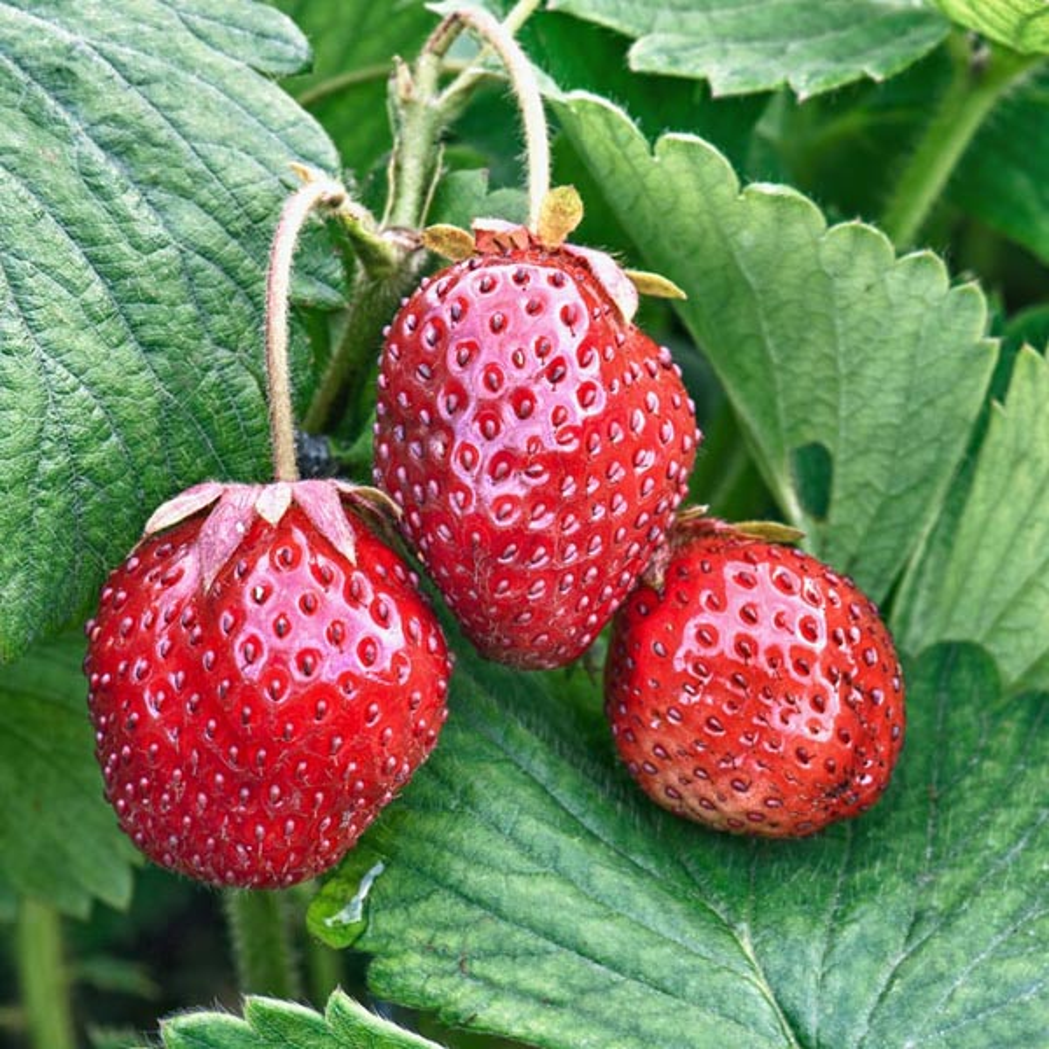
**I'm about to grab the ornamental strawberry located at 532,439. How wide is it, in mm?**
24 mm.

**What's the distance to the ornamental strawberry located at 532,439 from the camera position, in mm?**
202 mm.

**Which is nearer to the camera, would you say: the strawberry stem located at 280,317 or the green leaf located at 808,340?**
The strawberry stem.

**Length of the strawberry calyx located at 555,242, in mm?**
21 mm.

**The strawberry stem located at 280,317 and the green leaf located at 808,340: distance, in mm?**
55 mm.

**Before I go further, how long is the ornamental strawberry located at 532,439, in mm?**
34 mm.

